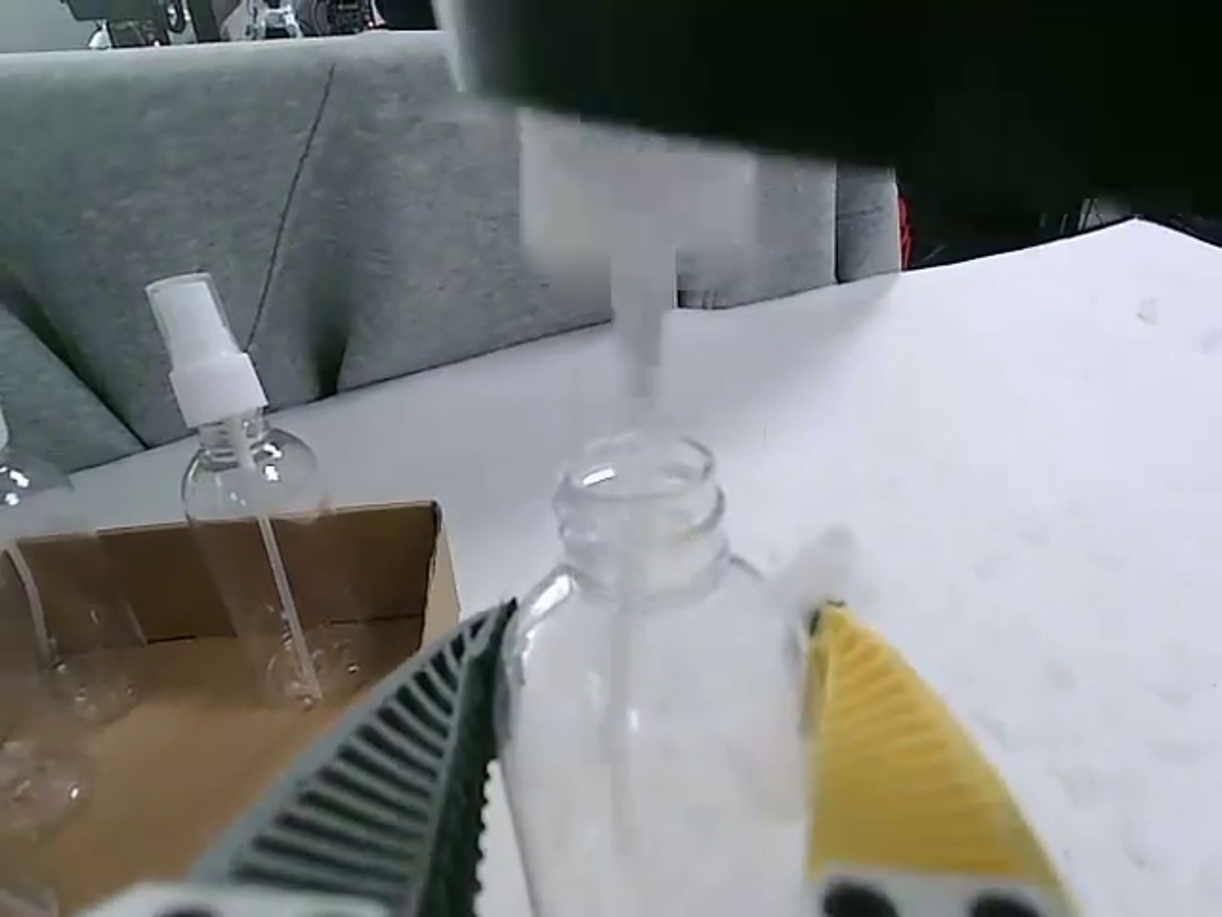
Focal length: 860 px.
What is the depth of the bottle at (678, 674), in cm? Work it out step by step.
Real size ≈ 3.9 cm
Edge pixels: (503, 674), (802, 674)
Size in the image = 802 - 503 = 299 px
Depth = focal length × real size / size in the image = 860 × 3.9 / 299 = 11.2 cm
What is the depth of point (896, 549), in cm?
35.4
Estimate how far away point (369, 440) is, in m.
0.46
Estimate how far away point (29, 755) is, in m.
0.27
